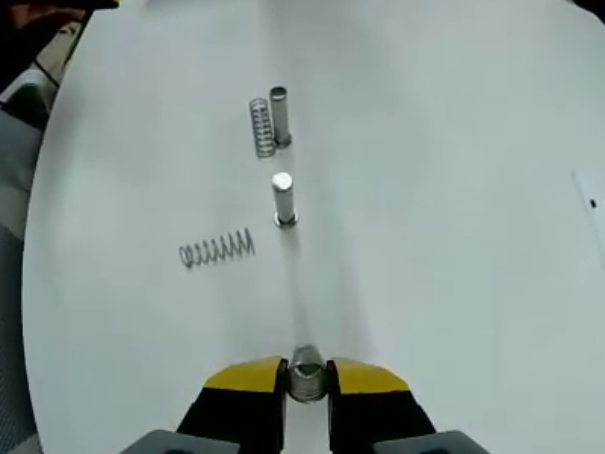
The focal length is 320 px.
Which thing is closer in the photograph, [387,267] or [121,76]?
[387,267]

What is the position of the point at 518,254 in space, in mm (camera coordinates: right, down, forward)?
(181, 24, 226)

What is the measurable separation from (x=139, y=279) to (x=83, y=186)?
0.113m

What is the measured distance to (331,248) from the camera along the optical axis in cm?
22.8

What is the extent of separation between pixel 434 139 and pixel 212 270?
215 millimetres

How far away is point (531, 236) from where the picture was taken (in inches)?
9.10

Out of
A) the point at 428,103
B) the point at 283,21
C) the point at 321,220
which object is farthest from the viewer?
the point at 283,21

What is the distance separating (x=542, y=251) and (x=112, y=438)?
387 millimetres

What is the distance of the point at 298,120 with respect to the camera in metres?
0.266

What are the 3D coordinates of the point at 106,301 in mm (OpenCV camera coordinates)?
(-151, 59, 210)

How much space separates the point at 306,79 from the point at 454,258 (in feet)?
0.681

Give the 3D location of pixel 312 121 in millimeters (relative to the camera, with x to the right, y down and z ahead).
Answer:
(9, -90, 265)

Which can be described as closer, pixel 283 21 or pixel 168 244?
pixel 168 244

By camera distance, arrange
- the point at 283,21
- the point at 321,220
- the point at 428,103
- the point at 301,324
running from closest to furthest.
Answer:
the point at 301,324 < the point at 321,220 < the point at 428,103 < the point at 283,21

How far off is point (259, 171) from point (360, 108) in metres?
0.110

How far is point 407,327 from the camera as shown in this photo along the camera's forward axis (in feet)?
0.683

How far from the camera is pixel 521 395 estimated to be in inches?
7.31

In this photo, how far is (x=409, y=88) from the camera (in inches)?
11.12

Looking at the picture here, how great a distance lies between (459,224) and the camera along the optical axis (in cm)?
23.4

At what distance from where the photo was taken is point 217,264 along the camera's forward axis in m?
0.223

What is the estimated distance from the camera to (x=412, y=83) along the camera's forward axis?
28.5 centimetres

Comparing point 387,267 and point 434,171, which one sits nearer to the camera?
point 387,267

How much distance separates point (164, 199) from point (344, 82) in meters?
0.195
